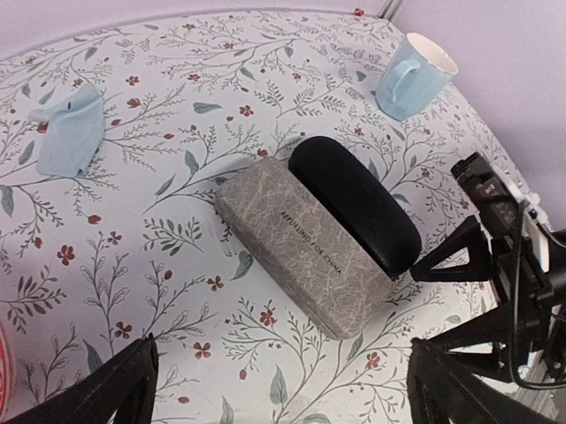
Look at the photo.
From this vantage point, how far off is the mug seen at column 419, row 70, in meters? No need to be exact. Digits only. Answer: 0.31
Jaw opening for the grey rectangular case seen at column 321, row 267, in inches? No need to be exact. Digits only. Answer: 3
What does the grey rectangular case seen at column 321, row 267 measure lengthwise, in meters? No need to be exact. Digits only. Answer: 0.16
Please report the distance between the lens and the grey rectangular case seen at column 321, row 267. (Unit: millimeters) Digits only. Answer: 226
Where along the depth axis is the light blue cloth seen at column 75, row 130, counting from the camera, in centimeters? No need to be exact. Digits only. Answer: 24
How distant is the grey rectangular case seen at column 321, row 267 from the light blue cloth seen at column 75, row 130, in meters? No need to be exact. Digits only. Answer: 0.26
